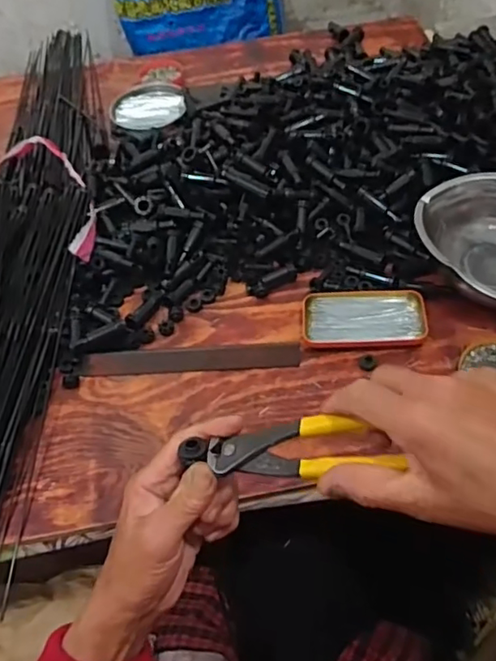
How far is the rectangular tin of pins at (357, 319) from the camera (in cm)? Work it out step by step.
Edge pixels: (302, 321), (427, 317)
Real size: about 14.8 cm
Size in pixels = sqrt((427 - 302)^2 + (321 - 317)^2) = 125 px
Focal length: about 570 px
Depth = focal length * real size / size in pixels = 570 * 14.8 / 125 = 67.5 cm
